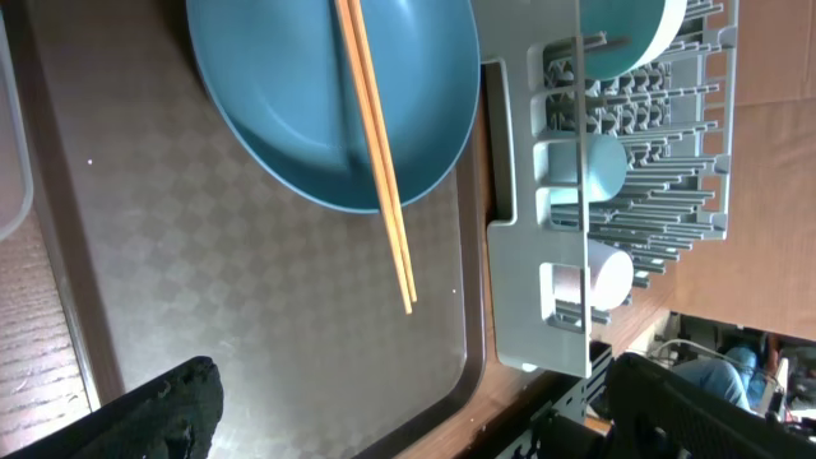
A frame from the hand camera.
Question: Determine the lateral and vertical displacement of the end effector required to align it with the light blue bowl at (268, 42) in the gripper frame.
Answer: The gripper should go 8.7 cm left and 6.4 cm up.

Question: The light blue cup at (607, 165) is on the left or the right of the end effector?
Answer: Right.

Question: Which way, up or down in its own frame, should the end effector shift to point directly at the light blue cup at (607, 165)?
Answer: To aim directly at the light blue cup at (607, 165), the end effector must shift, in its own frame, down.

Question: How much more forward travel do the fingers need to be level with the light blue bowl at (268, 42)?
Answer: Around 20.6 cm forward.

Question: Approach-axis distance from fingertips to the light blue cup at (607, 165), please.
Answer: The light blue cup at (607, 165): 27.3 cm.

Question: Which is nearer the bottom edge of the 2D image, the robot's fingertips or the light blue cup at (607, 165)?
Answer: The robot's fingertips are nearer the bottom of the 2D image than the light blue cup at (607, 165).

